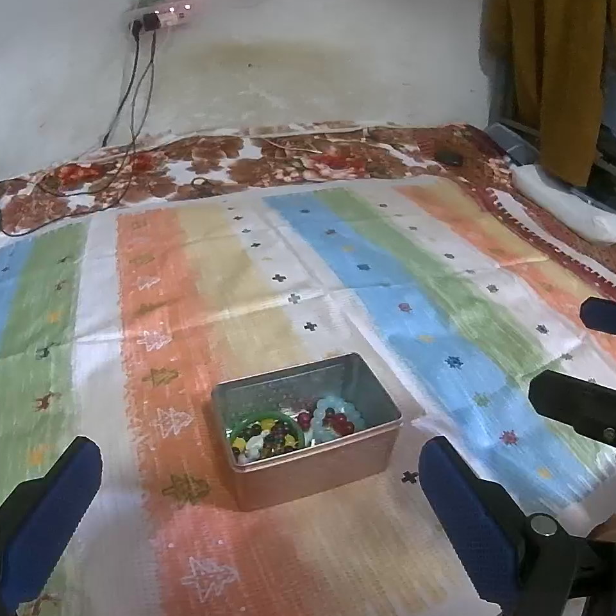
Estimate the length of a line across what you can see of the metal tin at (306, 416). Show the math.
True size ≈ 11.3 cm
Edge pixels: (293, 367), (326, 490)
Apparent size = √((326 − 293)² + (490 − 367)²) = 127 px
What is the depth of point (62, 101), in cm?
85.9
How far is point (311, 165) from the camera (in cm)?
96.7
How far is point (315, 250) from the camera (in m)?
0.641
